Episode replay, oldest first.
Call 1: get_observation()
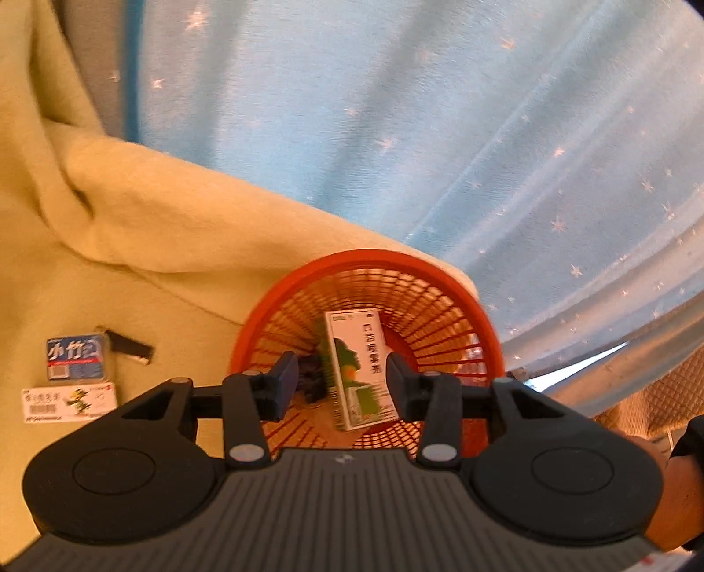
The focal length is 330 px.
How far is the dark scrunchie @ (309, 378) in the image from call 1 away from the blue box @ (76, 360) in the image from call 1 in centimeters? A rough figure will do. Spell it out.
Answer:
Twenty-five centimetres
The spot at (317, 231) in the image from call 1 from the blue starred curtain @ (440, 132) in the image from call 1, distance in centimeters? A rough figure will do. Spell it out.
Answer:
Nineteen centimetres
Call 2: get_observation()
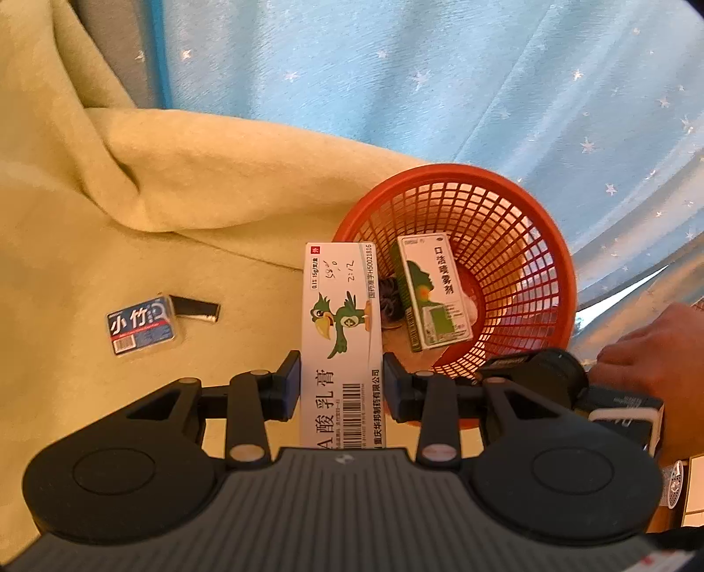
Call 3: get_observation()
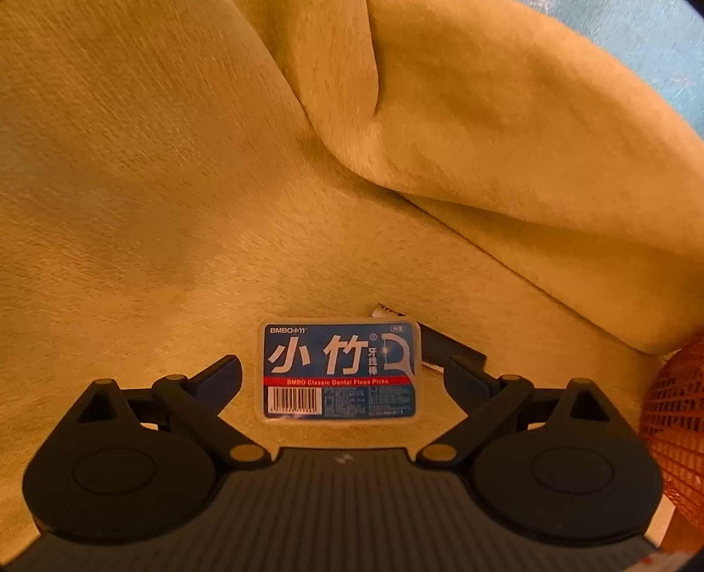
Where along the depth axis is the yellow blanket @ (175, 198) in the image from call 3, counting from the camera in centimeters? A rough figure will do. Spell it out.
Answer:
Fifteen centimetres
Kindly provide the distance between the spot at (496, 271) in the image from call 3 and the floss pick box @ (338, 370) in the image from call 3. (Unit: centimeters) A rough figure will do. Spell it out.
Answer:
Fifteen centimetres
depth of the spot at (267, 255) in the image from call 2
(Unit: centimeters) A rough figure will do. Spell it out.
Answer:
Forty centimetres
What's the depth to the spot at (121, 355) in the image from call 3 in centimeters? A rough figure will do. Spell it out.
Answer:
Sixteen centimetres
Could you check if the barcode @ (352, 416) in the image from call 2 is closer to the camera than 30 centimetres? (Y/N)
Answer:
Y
